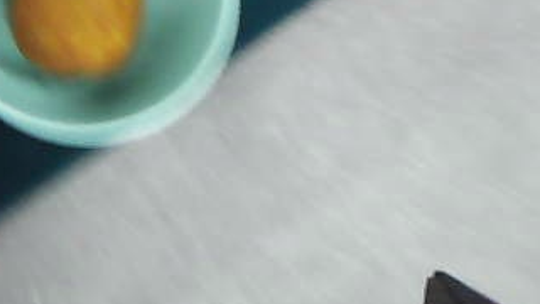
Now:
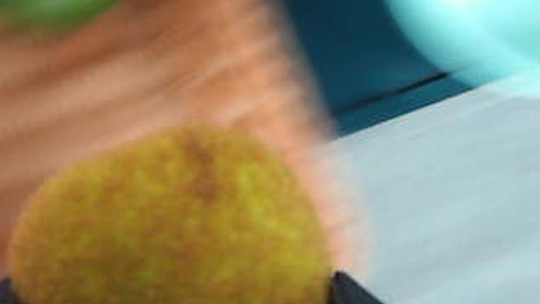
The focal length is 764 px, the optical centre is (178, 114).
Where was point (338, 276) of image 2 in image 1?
on the gripper
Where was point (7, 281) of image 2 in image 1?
on the gripper
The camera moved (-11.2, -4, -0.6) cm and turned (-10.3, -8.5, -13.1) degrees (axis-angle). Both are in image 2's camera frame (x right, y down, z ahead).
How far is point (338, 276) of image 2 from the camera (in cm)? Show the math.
Match in image 1: it moves with the camera, so can't triangulate
Depth ≈ 12.0 cm
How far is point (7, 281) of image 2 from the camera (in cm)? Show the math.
Match in image 1: it moves with the camera, so can't triangulate
Depth ≈ 12.2 cm
